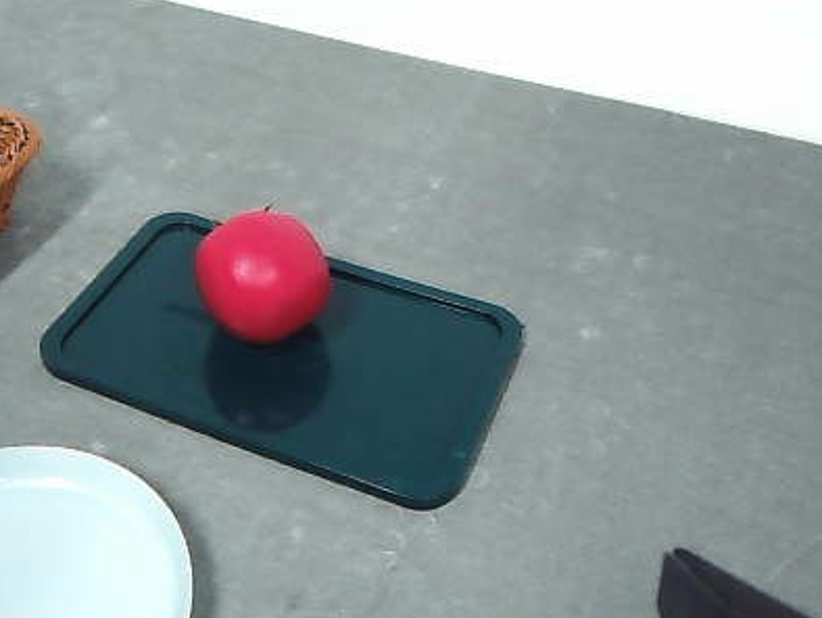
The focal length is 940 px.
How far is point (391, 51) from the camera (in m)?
0.82
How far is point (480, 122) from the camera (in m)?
0.75
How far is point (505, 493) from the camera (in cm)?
50.7
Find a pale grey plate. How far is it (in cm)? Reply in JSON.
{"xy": [7, 612], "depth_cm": 45.0}
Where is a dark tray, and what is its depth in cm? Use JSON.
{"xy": [405, 387], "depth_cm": 55.2}
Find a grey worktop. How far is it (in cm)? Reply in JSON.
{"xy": [672, 276], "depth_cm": 62.7}
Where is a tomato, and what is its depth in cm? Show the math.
Location: (266, 272)
Edge pixels: (234, 218), (292, 334)
Apparent size = √((292 − 234)² + (334 − 218)²) = 130 px
Real size ≈ 7.5 cm
Depth = focal length × real size / apparent size = 940 × 7.5 / 130 = 54.2 cm
